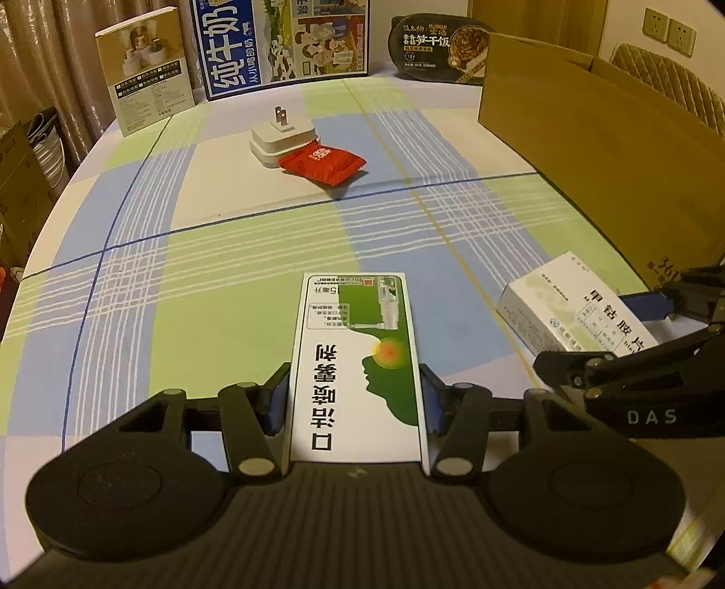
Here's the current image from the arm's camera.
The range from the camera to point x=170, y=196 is 0.29 m.
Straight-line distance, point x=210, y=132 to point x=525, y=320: 0.41 m.
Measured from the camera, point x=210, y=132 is 0.37 m away.
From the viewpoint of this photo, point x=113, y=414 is 0.15 m away.
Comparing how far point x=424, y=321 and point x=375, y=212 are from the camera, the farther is point x=375, y=212.
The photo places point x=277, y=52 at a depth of 0.43 m.
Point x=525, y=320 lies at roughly 0.18 m from the camera.
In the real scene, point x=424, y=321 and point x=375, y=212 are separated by 0.11 m, point to point.
